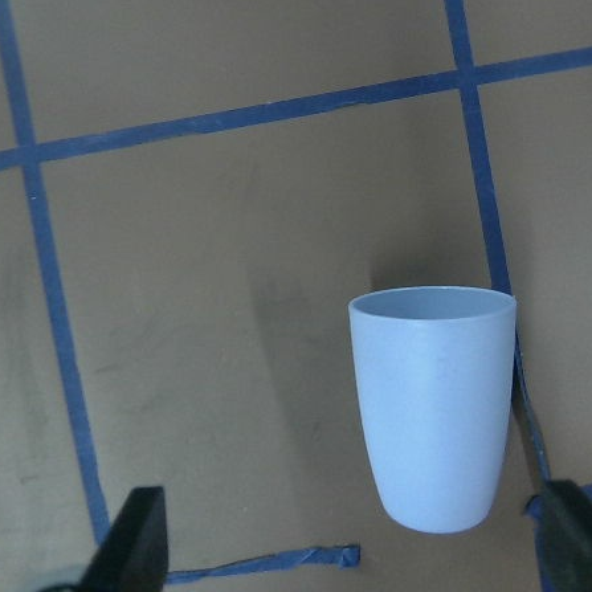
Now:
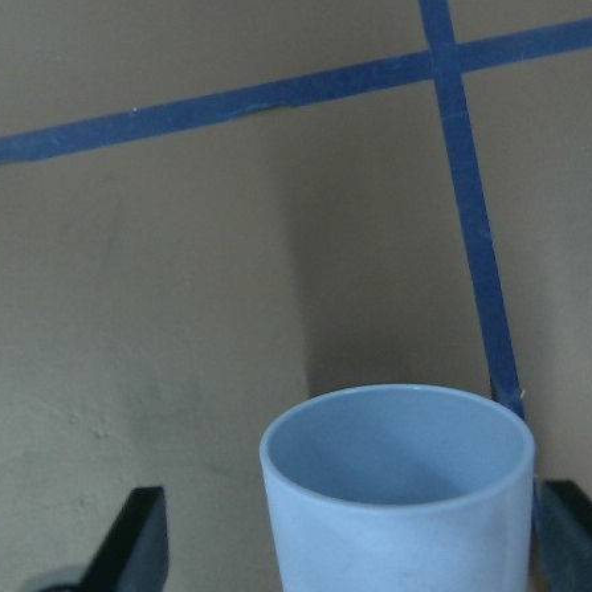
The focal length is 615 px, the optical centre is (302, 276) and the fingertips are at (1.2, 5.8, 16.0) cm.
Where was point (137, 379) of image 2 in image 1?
[261, 279]
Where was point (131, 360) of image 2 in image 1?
[258, 267]
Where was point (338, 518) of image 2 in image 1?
[399, 329]
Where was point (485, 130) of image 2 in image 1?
[492, 122]
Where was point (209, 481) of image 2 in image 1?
[306, 346]
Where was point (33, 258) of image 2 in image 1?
[200, 198]
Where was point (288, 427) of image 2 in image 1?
[363, 305]
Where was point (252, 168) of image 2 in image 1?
[342, 143]
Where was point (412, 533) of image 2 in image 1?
[442, 334]
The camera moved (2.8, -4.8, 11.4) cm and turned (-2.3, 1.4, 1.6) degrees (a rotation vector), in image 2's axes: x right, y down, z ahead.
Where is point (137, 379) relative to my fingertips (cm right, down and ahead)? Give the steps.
In image 1: (261, 279)
Lens distortion: small
Without the rotation = (261, 279) rotated by (2.3, -1.4, -1.6) degrees = (246, 256)
Shift in y = 256 − 379 = -123 px
Pixels from centre = 256 − 276 = -20 px
Depth = (focal length × move down − pixels from centre × move ahead) / shift = (615 × (-4.8) − (-20) × 11.4) / (-123) = (-2952 − (-228)) / (-123) = -2724 / (-123) = 22.1 cm
Right of the camera = (x − centre x) × depth / focal length = (137 − 302) × 22.1 / 615 = -5.9 cm
Down from the camera = (y − centre y) × depth / focal length = (379 − 276) × 22.1 / 615 = 3.7 cm
From the fingertips = (right, down, depth) − fingertips = (-5.9, 3.7, 22.1) − (1.2, 5.8, 16.0) = (-7.1, -2.1, 6.1) cm
Between the fingers? no
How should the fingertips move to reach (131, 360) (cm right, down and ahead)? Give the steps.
In image 1: (258, 267)
Lens distortion: small
Without the rotation = (258, 267) rotated by (2.3, -1.4, -1.6) degrees = (242, 244)
Shift in y = 244 − 360 = -116 px
Pixels from centre = 244 − 276 = -32 px
Depth = (focal length × move down − pixels from centre × move ahead) / shift = (615 × (-4.8) − (-32) × 11.4) / (-116) = (-2952 − (-364.8)) / (-116) = -2587.2 / (-116) = 22.3 cm
Right of the camera = (x − centre x) × depth / focal length = (131 − 302) × 22.3 / 615 = -6.2 cm
Down from the camera = (y − centre y) × depth / focal length = (360 − 276) × 22.3 / 615 = 3.0 cm
From the fingertips = (right, down, depth) − fingertips = (-6.2, 3.0, 22.3) − (1.2, 5.8, 16.0) = (-7.4, -2.8, 6.3) cm
Between the fingers? no
